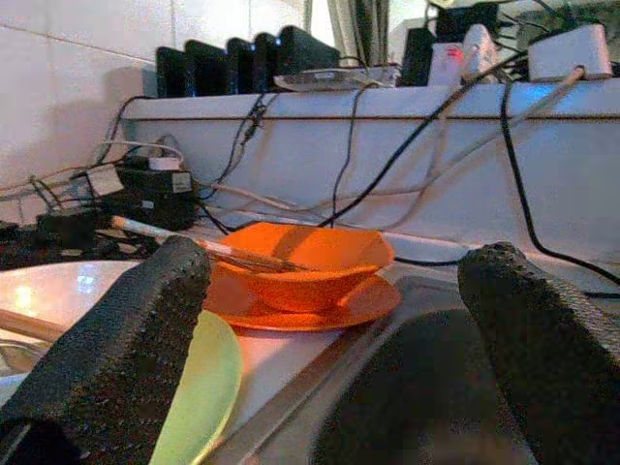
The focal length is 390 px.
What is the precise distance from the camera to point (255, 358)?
301mm

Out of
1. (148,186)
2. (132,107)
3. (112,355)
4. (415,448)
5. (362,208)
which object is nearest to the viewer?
(112,355)

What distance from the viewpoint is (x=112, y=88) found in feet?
2.530

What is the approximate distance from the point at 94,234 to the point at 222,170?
0.798 feet

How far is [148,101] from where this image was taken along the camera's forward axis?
2.425 feet

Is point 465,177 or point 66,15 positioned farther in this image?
point 66,15

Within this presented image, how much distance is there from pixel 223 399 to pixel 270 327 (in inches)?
3.94

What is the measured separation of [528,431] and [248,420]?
0.190m

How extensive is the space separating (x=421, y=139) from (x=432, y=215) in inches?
3.87

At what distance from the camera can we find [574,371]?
0.208ft

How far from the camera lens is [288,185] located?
1.996 ft

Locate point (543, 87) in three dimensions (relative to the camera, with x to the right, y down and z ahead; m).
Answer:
(0.245, -0.147, 0.402)

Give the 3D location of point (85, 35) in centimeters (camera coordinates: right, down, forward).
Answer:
(-40.9, -35.6, 71.4)

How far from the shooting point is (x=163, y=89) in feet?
2.566

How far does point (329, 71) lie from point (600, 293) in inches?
15.70

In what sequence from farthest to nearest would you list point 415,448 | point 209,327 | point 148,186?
point 148,186
point 415,448
point 209,327

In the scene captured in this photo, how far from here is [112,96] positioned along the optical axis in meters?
0.773

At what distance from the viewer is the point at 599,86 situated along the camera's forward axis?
1.265ft

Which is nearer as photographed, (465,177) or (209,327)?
(209,327)

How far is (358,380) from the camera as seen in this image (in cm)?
29.6

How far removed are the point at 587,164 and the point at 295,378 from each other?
37.2 cm

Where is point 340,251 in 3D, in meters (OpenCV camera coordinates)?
(0.037, 0.026, 0.448)

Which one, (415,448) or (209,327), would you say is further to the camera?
(415,448)
